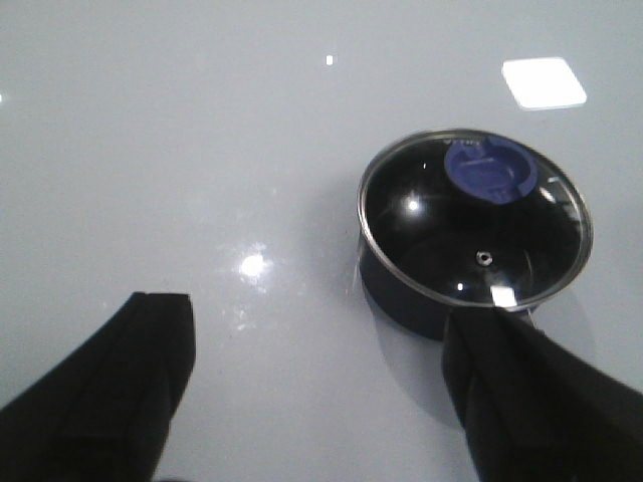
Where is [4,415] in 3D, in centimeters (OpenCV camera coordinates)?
(-4.5, 2.8, 6.9)

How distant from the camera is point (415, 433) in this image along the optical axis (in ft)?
1.194

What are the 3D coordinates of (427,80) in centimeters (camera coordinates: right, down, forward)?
(12.5, -16.4, 58.9)

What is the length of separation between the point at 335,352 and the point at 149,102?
357mm

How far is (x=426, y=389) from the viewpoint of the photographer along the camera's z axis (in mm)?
382

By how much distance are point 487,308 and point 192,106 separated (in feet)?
1.677

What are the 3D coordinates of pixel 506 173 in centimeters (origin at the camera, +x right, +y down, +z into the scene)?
(12.6, -3.1, 33.7)

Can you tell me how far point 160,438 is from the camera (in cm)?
8.6

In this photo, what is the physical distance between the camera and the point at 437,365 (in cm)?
39.3

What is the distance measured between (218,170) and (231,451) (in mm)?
267

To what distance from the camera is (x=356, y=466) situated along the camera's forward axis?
1.154 ft

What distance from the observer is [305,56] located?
2.014 ft

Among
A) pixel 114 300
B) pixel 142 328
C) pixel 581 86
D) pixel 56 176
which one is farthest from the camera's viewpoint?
pixel 581 86

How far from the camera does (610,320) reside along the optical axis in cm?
41.6

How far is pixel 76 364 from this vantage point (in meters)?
0.080

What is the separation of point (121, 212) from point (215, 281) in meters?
0.123

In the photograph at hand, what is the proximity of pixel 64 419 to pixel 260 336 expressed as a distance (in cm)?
34.3

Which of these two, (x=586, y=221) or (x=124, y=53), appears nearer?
(x=586, y=221)

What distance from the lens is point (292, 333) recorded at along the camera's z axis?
407 mm

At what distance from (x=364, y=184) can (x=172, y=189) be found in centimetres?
20.9

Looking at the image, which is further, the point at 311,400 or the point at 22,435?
the point at 311,400

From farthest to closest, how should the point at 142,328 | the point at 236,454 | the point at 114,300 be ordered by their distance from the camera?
the point at 114,300 > the point at 236,454 > the point at 142,328

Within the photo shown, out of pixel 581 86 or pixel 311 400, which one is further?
pixel 581 86
